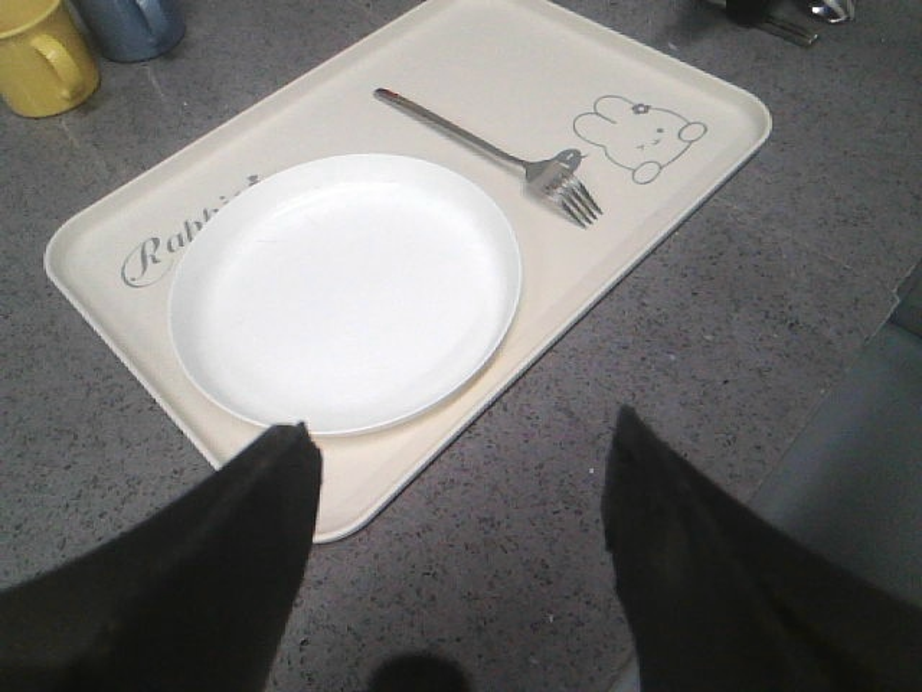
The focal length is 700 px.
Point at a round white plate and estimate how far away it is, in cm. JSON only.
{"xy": [350, 289], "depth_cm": 38.5}
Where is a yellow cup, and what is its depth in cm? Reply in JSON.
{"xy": [49, 72], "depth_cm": 47.1}
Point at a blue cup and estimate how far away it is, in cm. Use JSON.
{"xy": [133, 29], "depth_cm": 50.8}
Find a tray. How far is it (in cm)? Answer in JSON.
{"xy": [664, 130], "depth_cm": 44.5}
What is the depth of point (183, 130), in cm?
48.2
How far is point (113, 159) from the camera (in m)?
0.469
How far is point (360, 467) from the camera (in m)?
0.327
